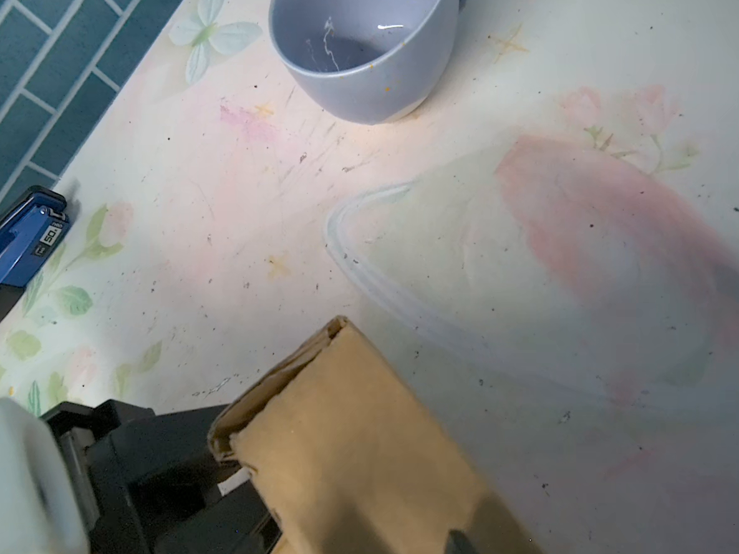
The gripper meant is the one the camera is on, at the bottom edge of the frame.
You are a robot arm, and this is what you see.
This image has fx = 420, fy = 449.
How far to go forward till I'm level with the cardboard at (367, 486)? Give it in centimetres. Leave out the unit. 1.7
need to line up on the cardboard at (367, 486), how much each way
Give it in centimetres. Leave out the unit. Positive means right and down. [0.6, 0.0]
